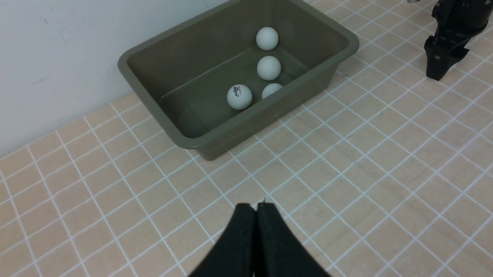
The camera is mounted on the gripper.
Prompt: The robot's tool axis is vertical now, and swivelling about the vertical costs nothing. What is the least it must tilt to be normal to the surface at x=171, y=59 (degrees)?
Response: 82

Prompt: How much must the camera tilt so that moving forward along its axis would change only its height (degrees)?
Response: 38

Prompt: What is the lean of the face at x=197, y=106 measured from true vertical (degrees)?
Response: 89

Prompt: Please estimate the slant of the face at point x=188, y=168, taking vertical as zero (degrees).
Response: 90

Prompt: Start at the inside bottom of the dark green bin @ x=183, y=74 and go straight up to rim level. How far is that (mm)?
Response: 92

